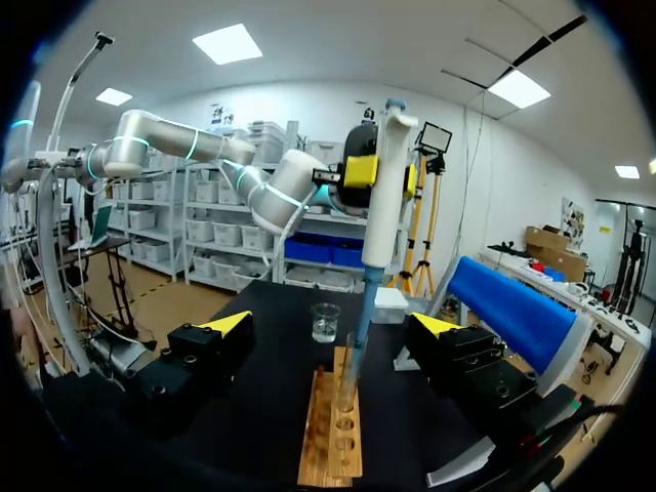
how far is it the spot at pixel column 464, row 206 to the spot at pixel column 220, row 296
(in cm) ~298 cm
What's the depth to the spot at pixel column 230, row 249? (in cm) ~200 cm
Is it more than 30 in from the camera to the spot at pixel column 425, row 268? yes
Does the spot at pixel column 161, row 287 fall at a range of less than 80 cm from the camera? no
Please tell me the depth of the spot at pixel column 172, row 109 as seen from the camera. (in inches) ~89 in
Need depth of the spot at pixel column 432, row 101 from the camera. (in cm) ~211 cm
